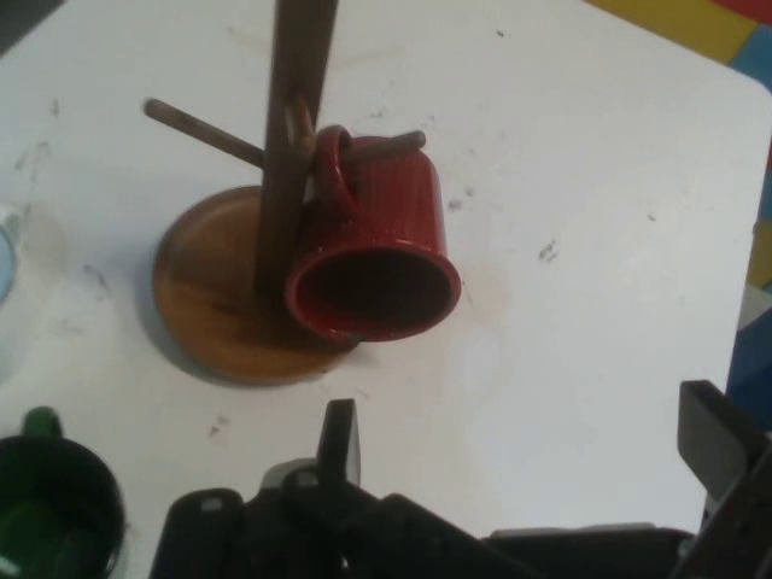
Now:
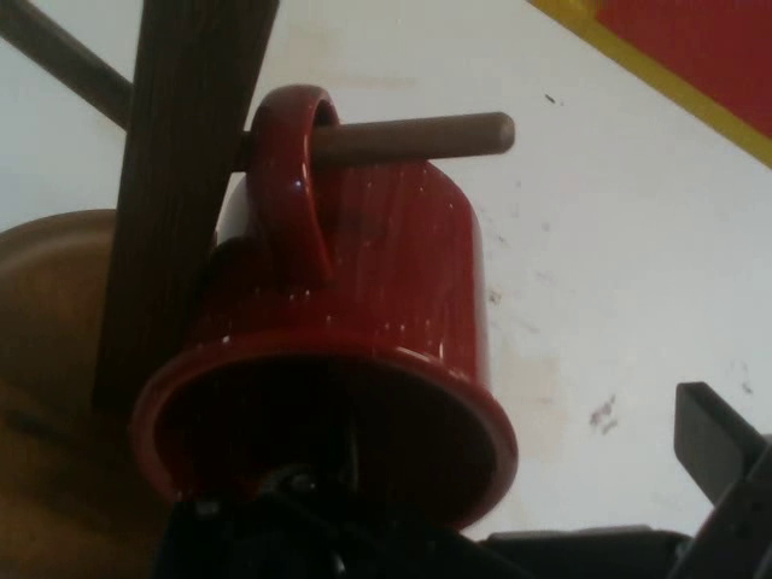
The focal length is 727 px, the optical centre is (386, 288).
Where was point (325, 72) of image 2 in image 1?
[335, 56]
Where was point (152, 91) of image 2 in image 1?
[272, 152]
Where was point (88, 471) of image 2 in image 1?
[260, 325]
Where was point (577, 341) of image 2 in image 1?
[528, 210]
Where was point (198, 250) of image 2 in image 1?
[298, 209]
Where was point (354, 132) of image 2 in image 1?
[357, 148]
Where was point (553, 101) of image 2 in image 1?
[501, 35]
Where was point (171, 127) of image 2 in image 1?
[281, 164]
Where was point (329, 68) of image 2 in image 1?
[338, 51]
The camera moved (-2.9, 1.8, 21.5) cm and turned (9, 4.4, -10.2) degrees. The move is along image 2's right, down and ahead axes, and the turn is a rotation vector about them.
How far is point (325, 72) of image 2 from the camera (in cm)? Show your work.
Match in image 1: (335, 56)
Lens distortion: small
Corrected for the turn = (335, 56) rotated by (-9, -4.4, 10.2) degrees = (312, 165)
Shift in y = 165 - 72 = 93 px
Pixels from centre = 165 - 288 = -123 px
Depth = (focal length * move down - pixels from centre * move ahead) / shift = (727 * 1.8 - (-123) * 21.5) / 93 = (1308.6 - (-2644.5)) / 93 = 3953.1 / 93 = 42.5 cm
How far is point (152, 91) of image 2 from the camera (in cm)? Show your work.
Match in image 1: (272, 152)
Lens distortion: small
Corrected for the turn = (272, 152) rotated by (-9, -4.4, 10.2) degrees = (233, 243)
Shift in y = 243 - 91 = 152 px
Pixels from centre = 243 - 288 = -45 px
Depth = (focal length * move down - pixels from centre * move ahead) / shift = (727 * 1.8 - (-45) * 21.5) / 152 = (1308.6 - (-967.5)) / 152 = 2276.1 / 152 = 15.0 cm
